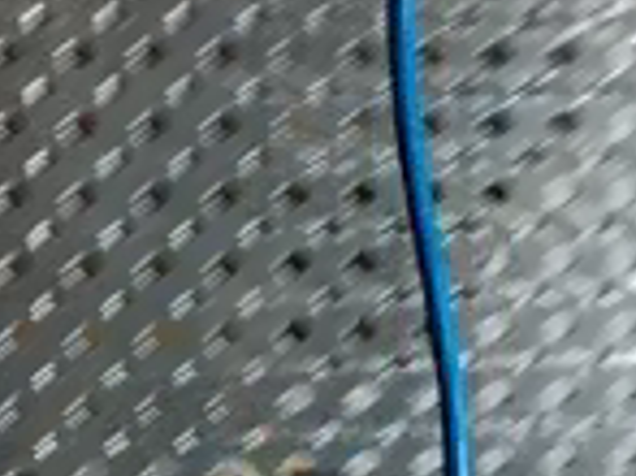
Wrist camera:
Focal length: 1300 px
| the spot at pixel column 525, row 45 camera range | 0.386 m. |
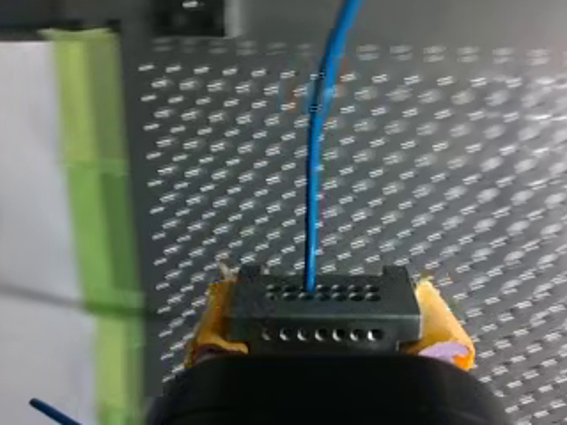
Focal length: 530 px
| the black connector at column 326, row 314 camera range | 0.107 m. |
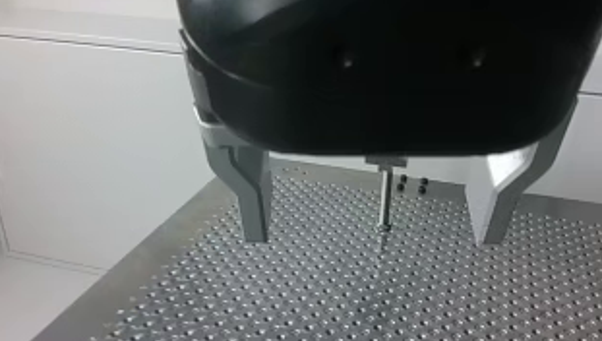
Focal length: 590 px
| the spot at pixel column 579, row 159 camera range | 1.189 m. |
